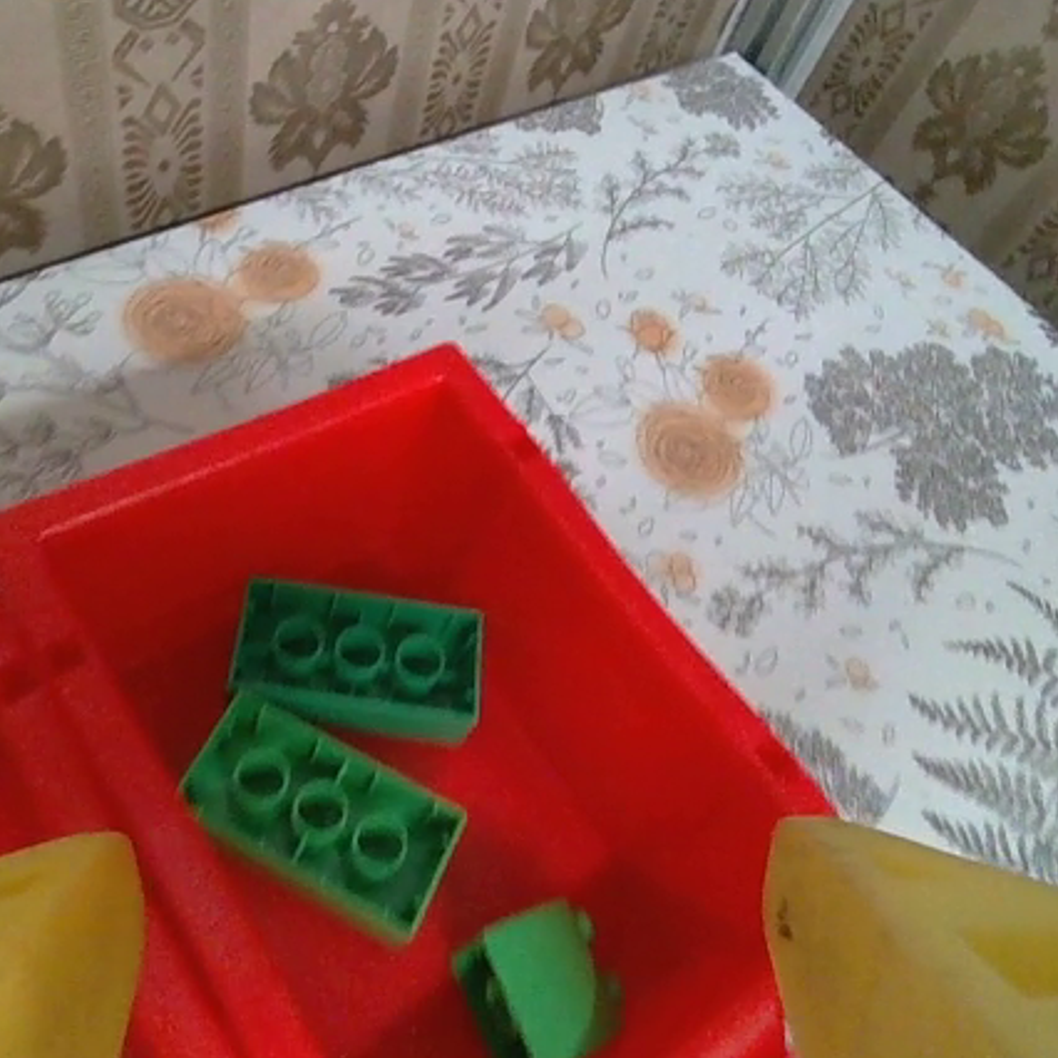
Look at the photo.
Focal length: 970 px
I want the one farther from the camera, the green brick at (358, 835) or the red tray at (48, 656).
green brick
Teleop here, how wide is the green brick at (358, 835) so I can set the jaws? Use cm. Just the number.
3.2
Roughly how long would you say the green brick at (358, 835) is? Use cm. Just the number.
6.3
